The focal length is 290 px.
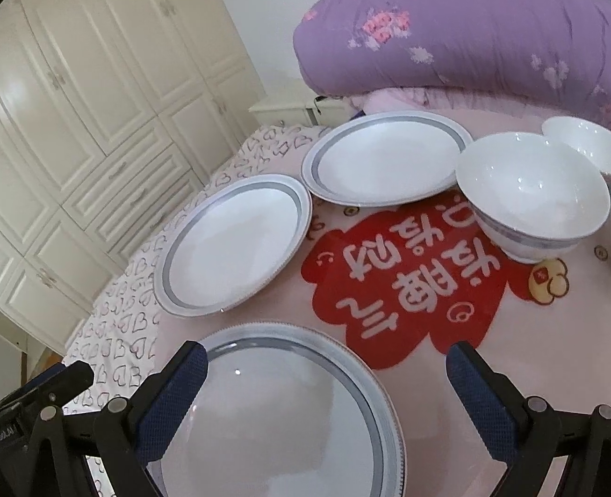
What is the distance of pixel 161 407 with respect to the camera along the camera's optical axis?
0.226 feet

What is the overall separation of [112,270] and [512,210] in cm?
193.3

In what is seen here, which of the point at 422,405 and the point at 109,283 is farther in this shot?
the point at 109,283

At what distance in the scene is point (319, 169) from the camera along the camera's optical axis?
0.33m

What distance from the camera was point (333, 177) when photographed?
329 mm

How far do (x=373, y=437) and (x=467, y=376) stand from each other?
0.250ft

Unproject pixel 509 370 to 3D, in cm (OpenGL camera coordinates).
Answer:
(13.2, -7.9, -14.1)

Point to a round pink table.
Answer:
(565, 374)

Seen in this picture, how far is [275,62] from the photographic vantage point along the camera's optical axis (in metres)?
1.58

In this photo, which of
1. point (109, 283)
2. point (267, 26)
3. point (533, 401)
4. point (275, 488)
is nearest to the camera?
point (533, 401)

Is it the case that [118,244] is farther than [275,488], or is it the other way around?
[118,244]

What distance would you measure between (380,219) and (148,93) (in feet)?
5.71

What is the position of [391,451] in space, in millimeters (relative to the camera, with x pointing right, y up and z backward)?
(42, -102, -114)

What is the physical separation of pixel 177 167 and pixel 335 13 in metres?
1.41

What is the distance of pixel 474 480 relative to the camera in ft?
0.34

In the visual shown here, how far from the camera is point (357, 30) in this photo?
509mm

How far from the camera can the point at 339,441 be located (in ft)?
0.48

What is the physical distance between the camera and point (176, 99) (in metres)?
1.48
